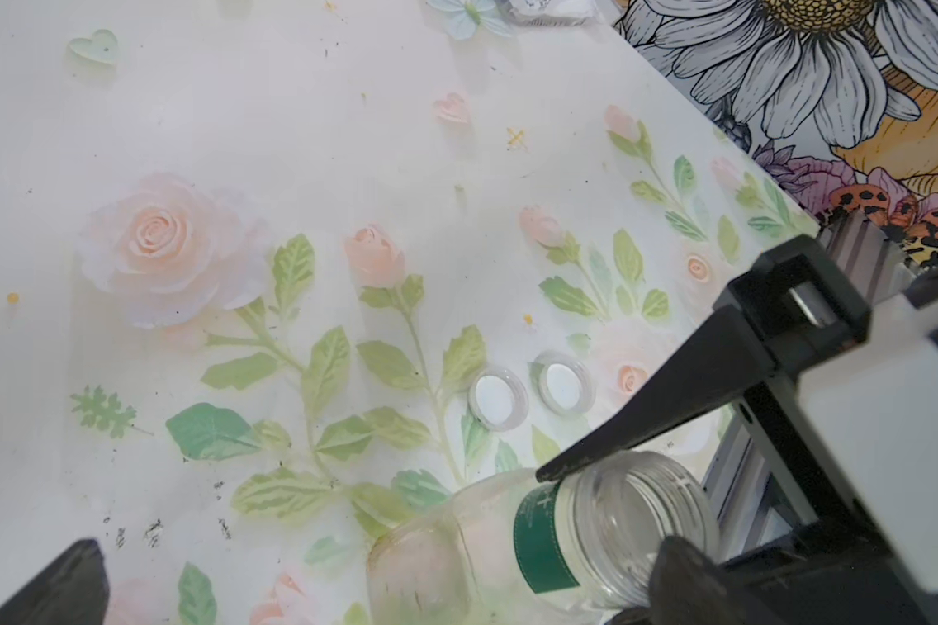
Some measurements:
Operator: Suppose you skip the green-labelled bottle near (511, 568) except when it is nearer the camera than the white cap near (499, 399). Do you skip the green-labelled bottle near (511, 568)?
Robot: no
Operator: If the gripper moved right, as seen from its wrist camera, would that carry it toward the green-labelled bottle near (511, 568)?
Robot: yes
